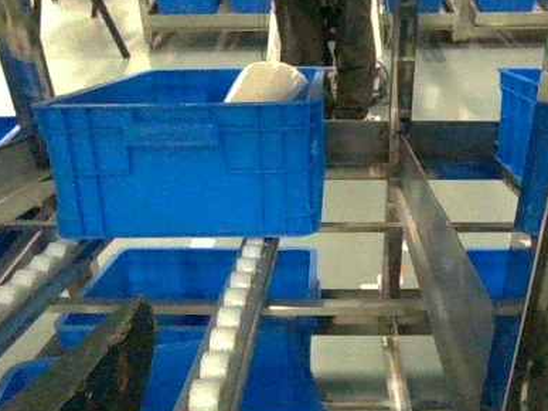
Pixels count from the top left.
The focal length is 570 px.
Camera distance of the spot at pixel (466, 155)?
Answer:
Around 98.8 centimeters.
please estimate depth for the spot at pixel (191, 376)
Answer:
Around 49.1 centimeters.
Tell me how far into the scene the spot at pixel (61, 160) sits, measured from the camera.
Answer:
Around 67.2 centimeters.
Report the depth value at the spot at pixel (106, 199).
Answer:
Around 68.9 centimeters.
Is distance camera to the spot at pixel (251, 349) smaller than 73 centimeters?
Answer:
Yes.
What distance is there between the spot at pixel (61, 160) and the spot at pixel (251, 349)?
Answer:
Around 30.8 centimeters.
